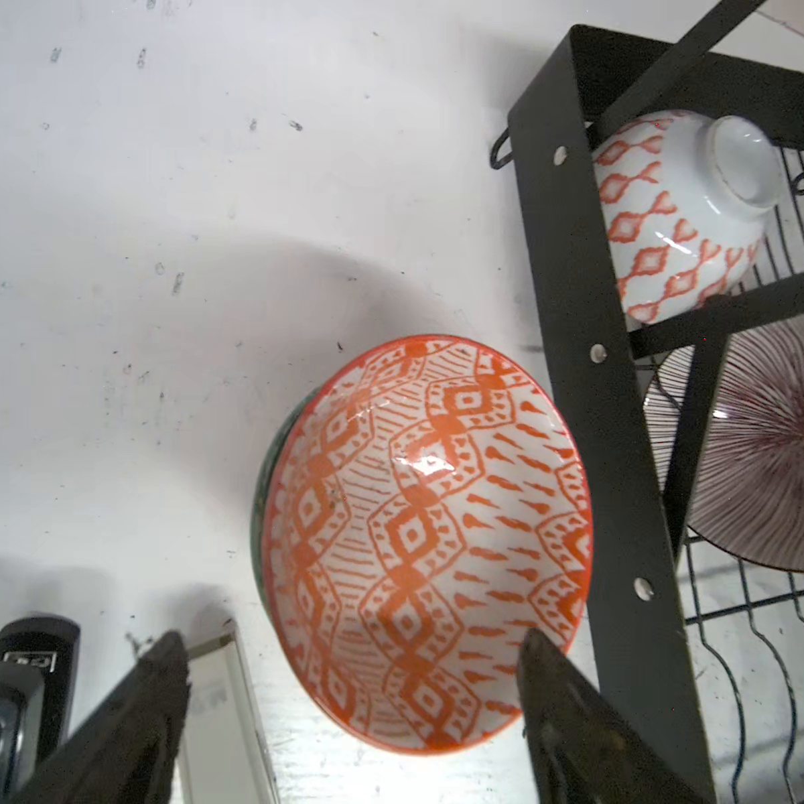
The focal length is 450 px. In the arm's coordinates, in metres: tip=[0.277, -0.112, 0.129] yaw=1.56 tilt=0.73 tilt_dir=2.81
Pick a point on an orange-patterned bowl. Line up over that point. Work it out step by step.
Orange-patterned bowl: pixel (426, 543)
Where the gripper would land: (305, 605)
Offset right in the picture ≈ 0.057 m
Offset up in the picture ≈ 0.013 m
Picture right, in the arm's axes = (cos(yaw), sin(yaw)) = (cos(1.56), sin(1.56)) = (0.011, 1.000)
Picture up, in the arm's axes = (-sin(yaw), cos(yaw)) = (-1.000, 0.011)
Move = offset right × picture right + offset up × picture up = 0.057 × (0.011, 1.000) + 0.013 × (-1.000, 0.011) = (-0.012, 0.057) m
Target = tip + move = (0.277, -0.112) + (-0.012, 0.057) = (0.265, -0.055) m
Distance to move = √((-0.012)² + 0.057²) = 0.058 m
Lined up before the move (within 0.02 m)? 0.058 ≥ 0.02, so no
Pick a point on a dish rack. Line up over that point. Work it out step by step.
Dish rack: pixel (721, 638)
Where the gripper would land: (305, 605)
Offset right in the picture ≈ 0.258 m
Offset up in the picture ≈ -0.046 m
Picture right, in the arm's axes = (cos(yaw), sin(yaw)) = (cos(1.56), sin(1.56)) = (0.011, 1.000)
Picture up, in the arm's axes = (-sin(yaw), cos(yaw)) = (-1.000, 0.011)
Move = offset right × picture right + offset up × picture up = 0.258 × (0.011, 1.000) + (-0.046) × (-1.000, 0.011) = (0.049, 0.257) m
Target = tip + move = (0.277, -0.112) + (0.049, 0.257) = (0.326, 0.145) m
Distance to move = √(0.049² + 0.257²) = 0.262 m
Lined up before the move (within 0.02 m)? 0.262 ≥ 0.02, so no
